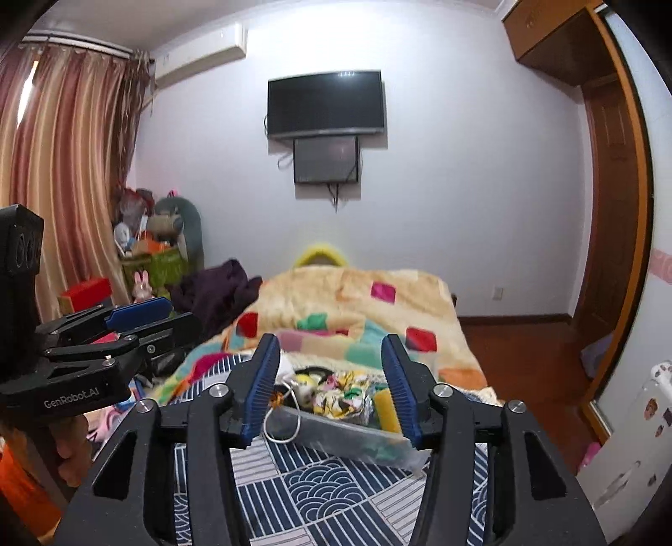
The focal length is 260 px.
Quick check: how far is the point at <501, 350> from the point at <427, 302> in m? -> 1.03 m
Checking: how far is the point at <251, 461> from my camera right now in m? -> 0.24 m
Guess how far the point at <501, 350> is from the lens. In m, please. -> 1.36 m
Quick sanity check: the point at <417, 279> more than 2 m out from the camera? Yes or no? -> no
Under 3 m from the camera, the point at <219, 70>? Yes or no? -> yes
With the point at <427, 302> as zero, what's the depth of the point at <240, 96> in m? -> 0.57 m
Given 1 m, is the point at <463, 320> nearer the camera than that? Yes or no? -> no
